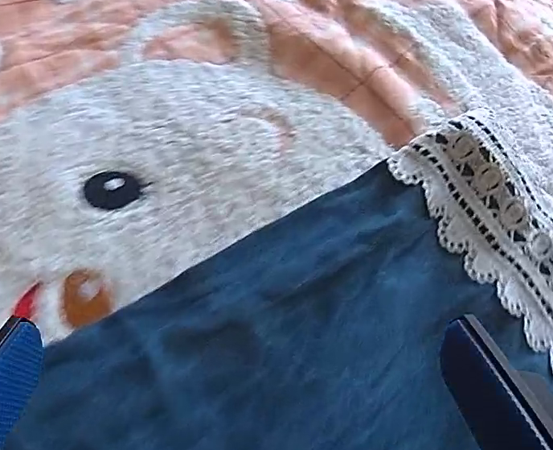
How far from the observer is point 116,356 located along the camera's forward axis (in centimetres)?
16.9

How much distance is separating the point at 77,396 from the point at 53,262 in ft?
0.235

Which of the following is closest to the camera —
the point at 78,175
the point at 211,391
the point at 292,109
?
the point at 211,391

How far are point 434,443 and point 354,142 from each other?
14.9 centimetres

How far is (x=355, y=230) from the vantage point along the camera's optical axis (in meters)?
0.196

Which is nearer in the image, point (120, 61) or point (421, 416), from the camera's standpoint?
point (421, 416)

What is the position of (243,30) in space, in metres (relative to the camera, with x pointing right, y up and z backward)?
(-0.020, 0.126, -0.305)

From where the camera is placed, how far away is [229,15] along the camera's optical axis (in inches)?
12.34

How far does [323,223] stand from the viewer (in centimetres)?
19.9

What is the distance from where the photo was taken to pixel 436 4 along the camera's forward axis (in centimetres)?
32.1

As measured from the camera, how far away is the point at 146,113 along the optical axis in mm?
262

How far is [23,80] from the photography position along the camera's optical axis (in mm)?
272

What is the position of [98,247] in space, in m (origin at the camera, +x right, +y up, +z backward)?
(-0.080, -0.011, -0.213)

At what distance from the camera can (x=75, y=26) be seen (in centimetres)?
30.6

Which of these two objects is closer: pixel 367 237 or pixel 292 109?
pixel 367 237

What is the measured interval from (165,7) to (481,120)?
0.230m

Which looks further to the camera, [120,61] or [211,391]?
[120,61]

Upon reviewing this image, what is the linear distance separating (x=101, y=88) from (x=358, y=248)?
18.0cm

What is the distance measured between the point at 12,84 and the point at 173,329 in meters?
0.202

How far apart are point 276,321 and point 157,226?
7.7 cm

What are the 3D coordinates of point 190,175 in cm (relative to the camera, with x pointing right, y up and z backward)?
(-4.2, 2.4, -23.7)

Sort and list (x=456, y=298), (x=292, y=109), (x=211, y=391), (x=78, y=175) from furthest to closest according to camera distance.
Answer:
(x=292, y=109), (x=78, y=175), (x=456, y=298), (x=211, y=391)

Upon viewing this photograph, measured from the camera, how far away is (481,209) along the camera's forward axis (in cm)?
20.5
